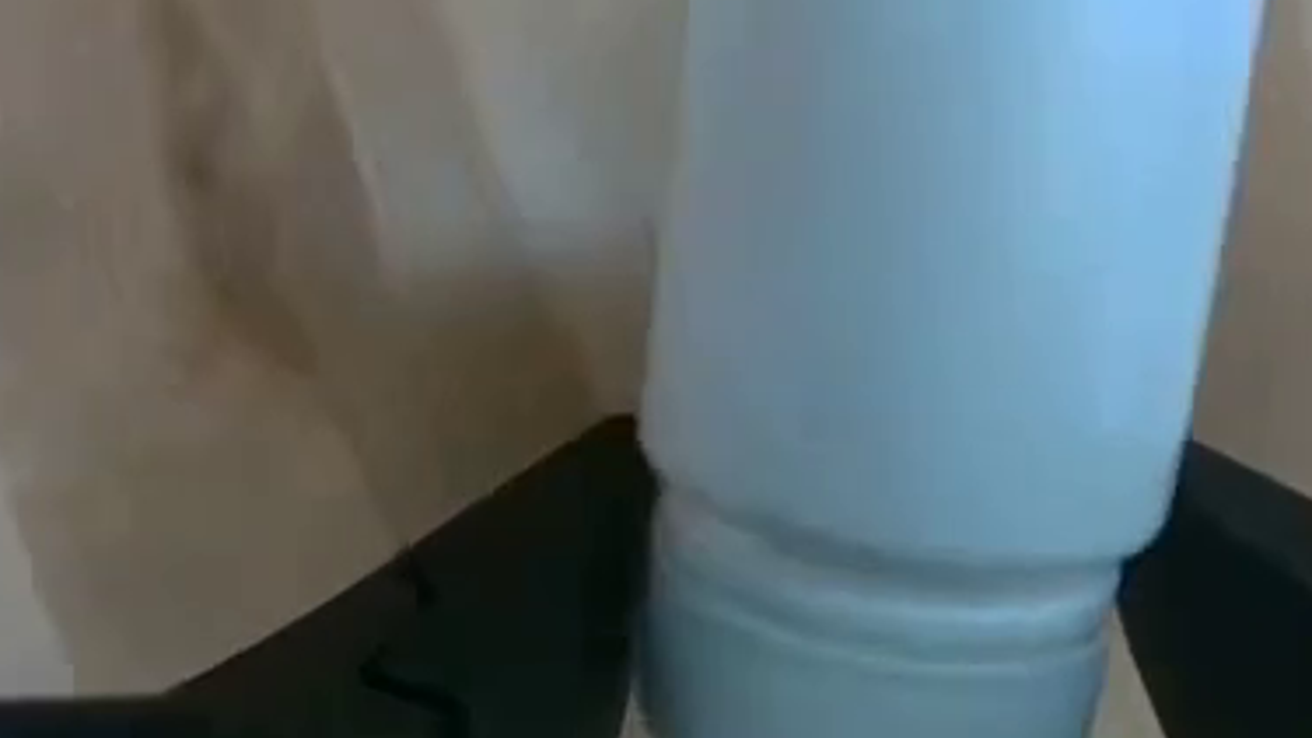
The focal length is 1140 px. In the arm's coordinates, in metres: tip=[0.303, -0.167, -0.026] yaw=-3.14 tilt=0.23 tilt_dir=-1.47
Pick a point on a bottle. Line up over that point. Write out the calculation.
Bottle: pixel (946, 257)
Spot straight below the gripper: (905, 480)
Offset right in the image ~ 0.000 m
Offset up in the image ~ 0.025 m
Image right, in the arm's axes = (cos(yaw), sin(yaw)) = (cos(-3.14), sin(-3.14)) = (-1.000, -0.002)
Image up, in the arm's axes = (-sin(yaw), cos(yaw)) = (0.002, -1.000)
Move = offset right * image right + offset up * image up = 0.000 * (-1.000, -0.002) + 0.025 * (0.002, -1.000) = (0.000, -0.025) m
Goal = tip + move = (0.303, -0.167) + (0.000, -0.025) = (0.303, -0.192) m
Length of the move = sqrt(0.000**2 + (-0.025)**2) = 0.025 m
Lined up before the move (within 0.02 m)? 0.025 >= 0.02, so no
